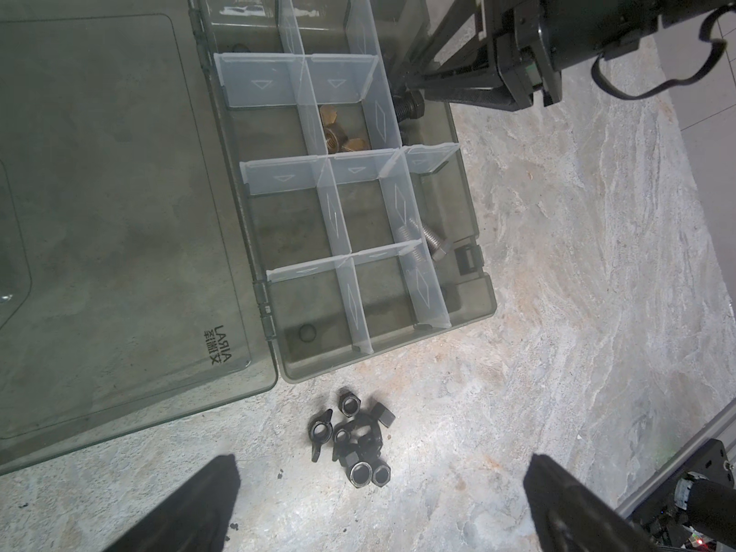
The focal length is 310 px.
The spot at (652, 386) nearer to the lens than the spot at (240, 359)? Reply YES or NO. NO
Depth estimate for the spot at (630, 61), please. A rough figure will do. Write numbers in words. Forty-eight centimetres
Range to the spot at (623, 466)? A rough figure will do. Write numbers in words. Thirty-seven centimetres
distance from camera to the spot at (299, 131)? A rough figure will do. Write numbers in words. Thirty centimetres
How far back from the lens is the spot at (426, 357)? A rough figure will do. Write numbers in words. Thirty-one centimetres
how far away is the spot at (619, 241) from the camera in this shot
A rough figure will do. Write numbers in words. Forty-two centimetres
